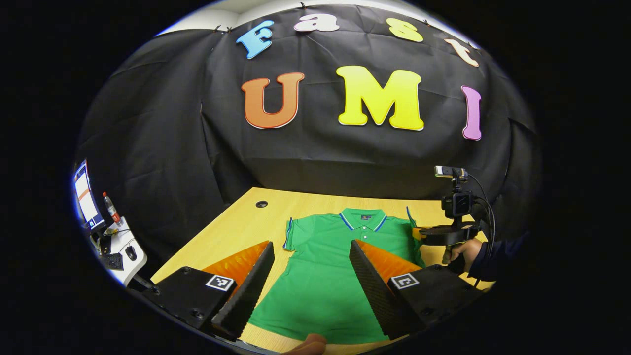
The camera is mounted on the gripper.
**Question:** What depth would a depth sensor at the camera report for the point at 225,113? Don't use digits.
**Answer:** sixty-two centimetres

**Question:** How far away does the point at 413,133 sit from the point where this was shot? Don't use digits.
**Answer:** fifty centimetres

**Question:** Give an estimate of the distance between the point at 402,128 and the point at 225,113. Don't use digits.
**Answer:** eighty centimetres

